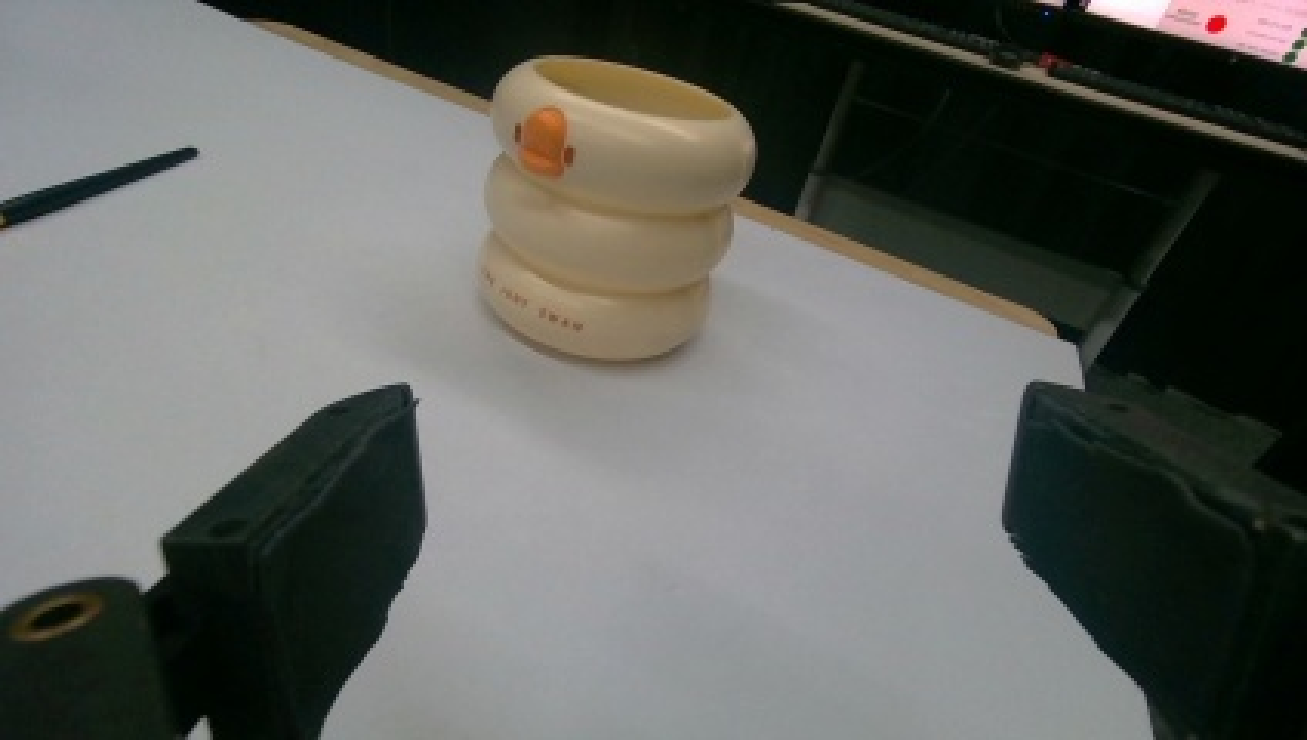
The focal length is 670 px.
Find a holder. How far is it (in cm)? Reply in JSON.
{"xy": [614, 201], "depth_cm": 23.3}
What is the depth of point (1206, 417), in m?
1.83
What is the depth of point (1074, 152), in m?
1.52
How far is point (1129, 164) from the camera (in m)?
1.48
